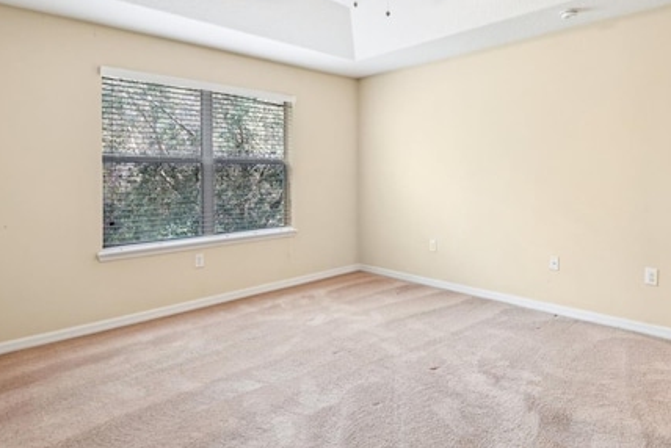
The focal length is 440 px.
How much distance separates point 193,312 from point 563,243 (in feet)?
10.9

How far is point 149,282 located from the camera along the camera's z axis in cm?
400

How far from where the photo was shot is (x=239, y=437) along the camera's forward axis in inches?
87.9

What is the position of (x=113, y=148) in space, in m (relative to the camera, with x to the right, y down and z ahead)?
(-1.81, -0.65, 3.76)

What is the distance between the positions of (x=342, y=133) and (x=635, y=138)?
10.2 ft

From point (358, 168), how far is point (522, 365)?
3.25 m

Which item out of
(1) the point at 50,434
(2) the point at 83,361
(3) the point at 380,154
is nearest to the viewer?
(1) the point at 50,434

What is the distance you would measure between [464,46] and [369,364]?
290 cm

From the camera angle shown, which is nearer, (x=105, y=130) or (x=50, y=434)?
(x=50, y=434)

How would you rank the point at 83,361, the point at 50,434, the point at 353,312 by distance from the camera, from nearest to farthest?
1. the point at 50,434
2. the point at 83,361
3. the point at 353,312

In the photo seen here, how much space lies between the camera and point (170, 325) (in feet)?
12.6

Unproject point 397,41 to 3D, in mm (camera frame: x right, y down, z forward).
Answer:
(591, -1725, 3965)

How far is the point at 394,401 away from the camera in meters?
2.49

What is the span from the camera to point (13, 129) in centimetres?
329

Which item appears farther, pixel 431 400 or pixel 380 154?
pixel 380 154

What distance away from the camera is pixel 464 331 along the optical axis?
3.46 m

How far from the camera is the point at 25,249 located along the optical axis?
3422 mm

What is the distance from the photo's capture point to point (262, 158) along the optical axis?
4688mm

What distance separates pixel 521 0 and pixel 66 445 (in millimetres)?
3809

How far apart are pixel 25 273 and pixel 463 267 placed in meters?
3.69

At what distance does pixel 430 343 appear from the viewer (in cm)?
325

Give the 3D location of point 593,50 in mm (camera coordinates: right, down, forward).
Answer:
(2095, -1404, 3289)
